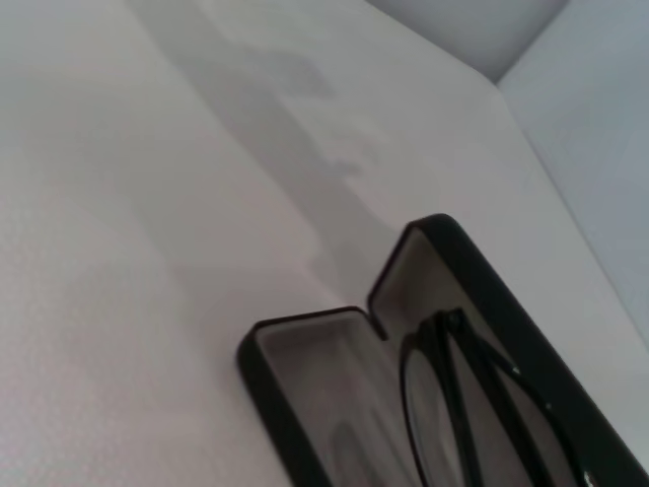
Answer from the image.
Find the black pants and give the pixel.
No black pants in this image.
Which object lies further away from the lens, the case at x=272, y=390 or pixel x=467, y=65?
Pixel x=467, y=65.
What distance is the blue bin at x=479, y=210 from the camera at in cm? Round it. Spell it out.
Not in frame.
